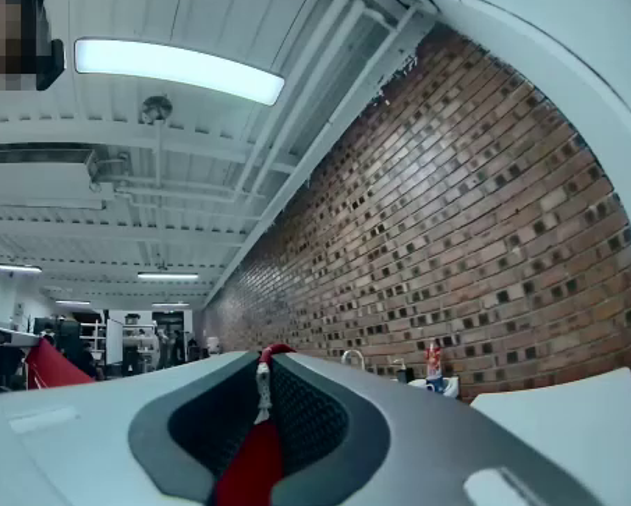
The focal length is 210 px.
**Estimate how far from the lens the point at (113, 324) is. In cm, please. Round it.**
The point at (113, 324) sits about 245 cm away.

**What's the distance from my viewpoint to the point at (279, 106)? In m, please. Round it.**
The point at (279, 106) sits about 1.31 m away.

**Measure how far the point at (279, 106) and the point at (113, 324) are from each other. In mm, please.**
4040 mm

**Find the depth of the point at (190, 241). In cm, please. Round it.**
Somewhere near 281 cm.

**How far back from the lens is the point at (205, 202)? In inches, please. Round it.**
Close to 92 in.

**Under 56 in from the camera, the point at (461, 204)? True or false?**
True

